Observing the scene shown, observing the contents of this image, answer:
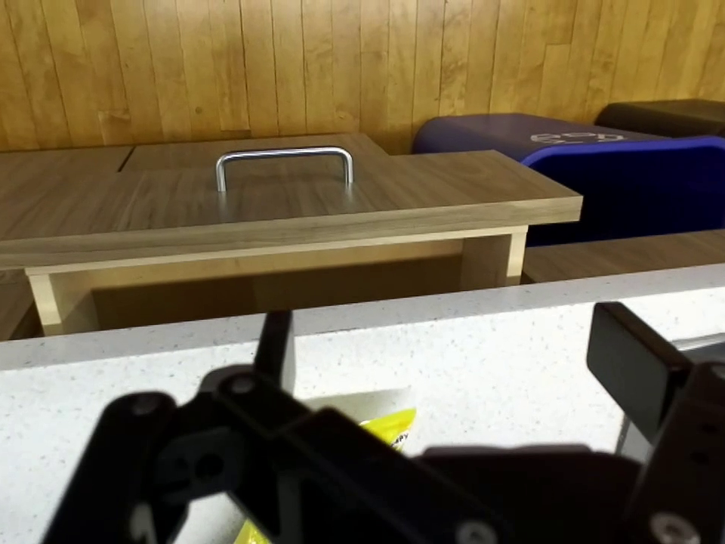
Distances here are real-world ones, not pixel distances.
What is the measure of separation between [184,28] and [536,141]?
0.66 meters

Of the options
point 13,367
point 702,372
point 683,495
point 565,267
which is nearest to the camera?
point 683,495

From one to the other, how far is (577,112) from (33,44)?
3.567ft

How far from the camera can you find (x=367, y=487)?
0.08 meters

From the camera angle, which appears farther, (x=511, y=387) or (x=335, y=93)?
(x=335, y=93)

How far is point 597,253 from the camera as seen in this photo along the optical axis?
0.55 metres

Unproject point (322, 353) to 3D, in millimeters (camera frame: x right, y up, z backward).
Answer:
(-27, -55, -370)

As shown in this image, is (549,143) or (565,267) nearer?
(565,267)

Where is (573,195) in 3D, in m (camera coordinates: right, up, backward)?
(0.155, 0.057, -0.416)

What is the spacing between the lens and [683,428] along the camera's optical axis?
9.6 cm

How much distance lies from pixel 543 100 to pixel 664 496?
124.1 centimetres

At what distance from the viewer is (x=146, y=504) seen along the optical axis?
8.4cm

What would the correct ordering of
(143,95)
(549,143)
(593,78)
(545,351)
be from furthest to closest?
(593,78) > (143,95) > (549,143) > (545,351)

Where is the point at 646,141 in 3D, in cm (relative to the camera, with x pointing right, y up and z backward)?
(36.9, 17.0, -74.1)

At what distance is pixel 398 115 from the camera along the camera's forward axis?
1145 mm

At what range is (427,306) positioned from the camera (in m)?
0.40

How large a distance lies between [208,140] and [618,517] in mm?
1096

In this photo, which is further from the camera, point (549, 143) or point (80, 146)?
point (80, 146)

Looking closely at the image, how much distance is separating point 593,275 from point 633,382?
0.38 meters

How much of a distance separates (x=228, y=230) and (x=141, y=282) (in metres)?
0.15

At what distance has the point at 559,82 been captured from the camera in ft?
3.92

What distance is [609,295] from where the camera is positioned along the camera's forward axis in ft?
1.38

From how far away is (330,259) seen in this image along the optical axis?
516mm
